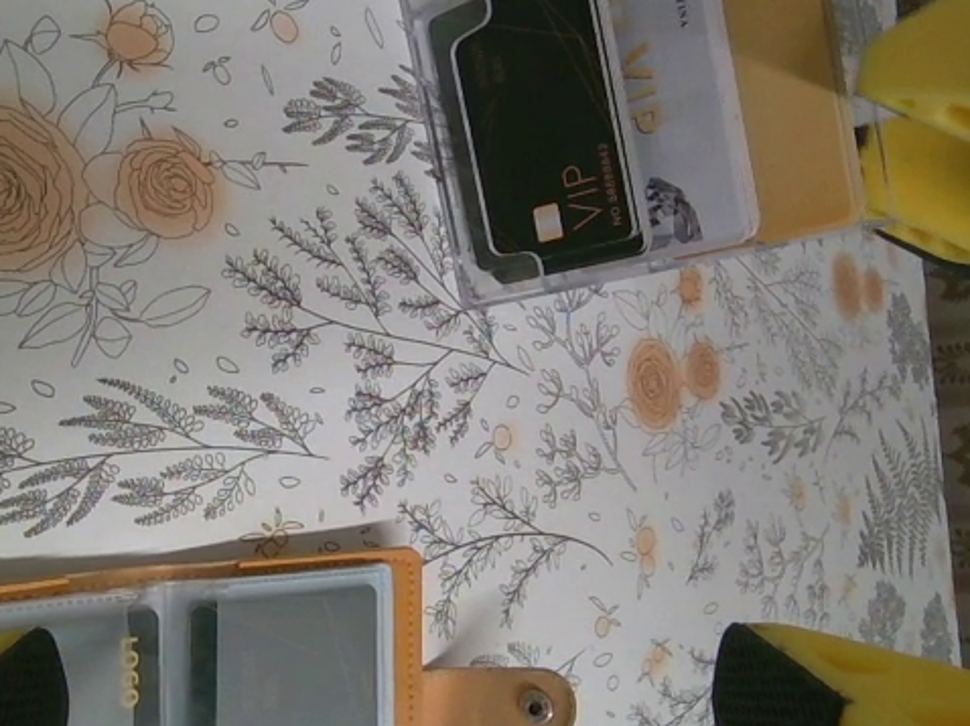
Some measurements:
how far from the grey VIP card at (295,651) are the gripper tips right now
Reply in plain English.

roughly 0.116m

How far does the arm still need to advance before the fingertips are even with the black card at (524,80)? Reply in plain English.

Close to 0.190m.

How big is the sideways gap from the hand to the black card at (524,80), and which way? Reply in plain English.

Close to 0.045m to the right.

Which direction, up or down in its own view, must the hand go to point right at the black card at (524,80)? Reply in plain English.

In the picture, up.

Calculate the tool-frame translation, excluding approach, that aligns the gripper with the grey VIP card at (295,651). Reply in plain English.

Go 0.022m to the left and 0.080m down.

